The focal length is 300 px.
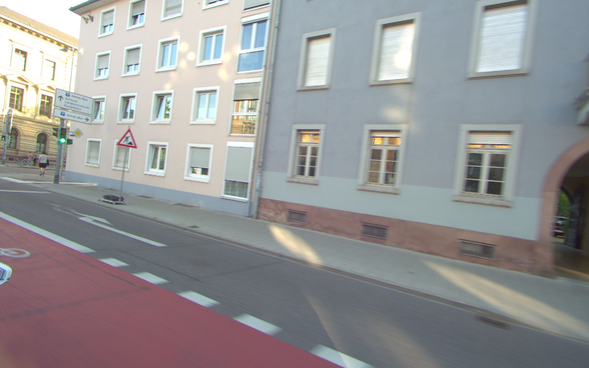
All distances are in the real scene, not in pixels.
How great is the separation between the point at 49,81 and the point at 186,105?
3857 cm

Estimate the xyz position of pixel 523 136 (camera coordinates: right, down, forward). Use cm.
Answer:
(597, -140, 792)

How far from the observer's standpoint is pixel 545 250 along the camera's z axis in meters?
7.53

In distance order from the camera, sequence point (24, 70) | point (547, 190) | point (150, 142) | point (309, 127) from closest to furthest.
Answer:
point (547, 190) → point (309, 127) → point (150, 142) → point (24, 70)

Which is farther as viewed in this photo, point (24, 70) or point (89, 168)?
point (24, 70)

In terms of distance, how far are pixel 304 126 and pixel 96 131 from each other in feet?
49.2

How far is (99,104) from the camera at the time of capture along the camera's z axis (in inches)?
758

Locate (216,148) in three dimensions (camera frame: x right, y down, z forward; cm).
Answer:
(-360, -190, 1378)

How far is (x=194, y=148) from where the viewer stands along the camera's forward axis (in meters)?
14.7

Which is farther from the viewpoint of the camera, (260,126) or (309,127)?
(260,126)

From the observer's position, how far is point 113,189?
17.7 metres

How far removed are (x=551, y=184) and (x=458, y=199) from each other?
208 centimetres

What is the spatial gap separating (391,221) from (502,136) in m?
3.74

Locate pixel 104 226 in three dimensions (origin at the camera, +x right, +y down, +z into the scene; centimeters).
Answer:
(-500, 86, 790)

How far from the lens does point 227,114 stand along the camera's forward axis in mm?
13567

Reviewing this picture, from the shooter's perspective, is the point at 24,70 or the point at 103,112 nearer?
the point at 103,112

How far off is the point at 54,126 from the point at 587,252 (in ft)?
180

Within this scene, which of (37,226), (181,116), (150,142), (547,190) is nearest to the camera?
(37,226)

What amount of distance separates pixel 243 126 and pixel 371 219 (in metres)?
6.82

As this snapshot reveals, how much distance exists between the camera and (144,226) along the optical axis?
29.0 ft

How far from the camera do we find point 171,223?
31.6 feet

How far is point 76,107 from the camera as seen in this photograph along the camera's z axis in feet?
57.2

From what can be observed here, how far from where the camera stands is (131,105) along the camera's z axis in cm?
1764
